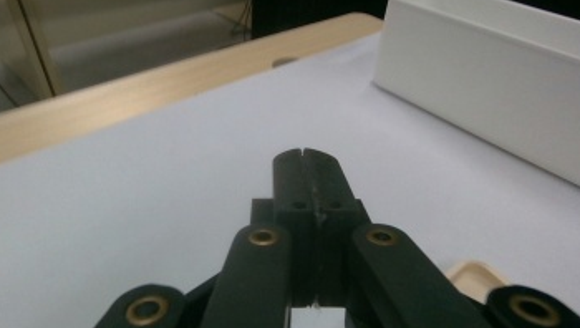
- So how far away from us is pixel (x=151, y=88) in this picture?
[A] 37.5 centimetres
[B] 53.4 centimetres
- A
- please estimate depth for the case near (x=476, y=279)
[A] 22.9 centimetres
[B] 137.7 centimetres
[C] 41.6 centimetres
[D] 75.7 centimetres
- A
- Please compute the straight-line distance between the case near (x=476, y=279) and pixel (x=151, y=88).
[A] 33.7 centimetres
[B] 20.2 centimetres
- A
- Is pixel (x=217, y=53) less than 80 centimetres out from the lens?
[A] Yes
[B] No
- A
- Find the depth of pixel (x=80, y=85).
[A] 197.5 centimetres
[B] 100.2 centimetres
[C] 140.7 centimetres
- C
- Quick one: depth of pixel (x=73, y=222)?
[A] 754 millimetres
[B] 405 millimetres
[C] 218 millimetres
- C
